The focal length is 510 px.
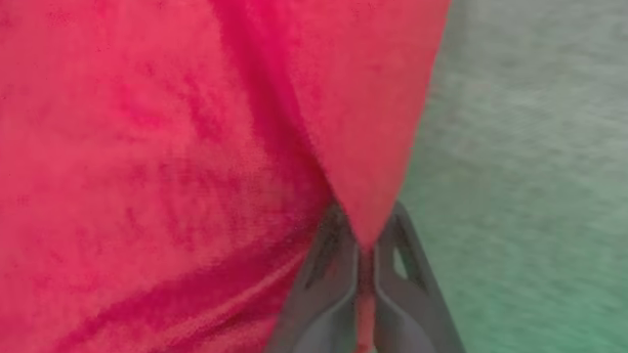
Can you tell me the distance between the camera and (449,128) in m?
0.112

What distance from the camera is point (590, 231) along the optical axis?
10.5 cm

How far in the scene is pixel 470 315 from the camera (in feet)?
0.366

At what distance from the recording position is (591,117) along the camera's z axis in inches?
4.13

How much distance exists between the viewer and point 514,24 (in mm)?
109

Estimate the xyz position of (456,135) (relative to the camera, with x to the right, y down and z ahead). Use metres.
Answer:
(0.032, -0.009, 0.112)

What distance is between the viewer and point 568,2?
0.106 metres

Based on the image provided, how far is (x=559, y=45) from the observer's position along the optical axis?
107 mm

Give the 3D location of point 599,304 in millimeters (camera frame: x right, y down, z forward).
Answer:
(61, 27, 105)

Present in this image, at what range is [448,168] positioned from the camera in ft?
0.368

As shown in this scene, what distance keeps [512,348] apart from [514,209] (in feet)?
0.098

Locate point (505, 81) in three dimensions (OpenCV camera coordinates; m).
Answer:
(0.043, -0.021, 0.109)

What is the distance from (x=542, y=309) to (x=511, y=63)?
0.054 metres

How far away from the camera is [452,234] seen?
0.368 ft
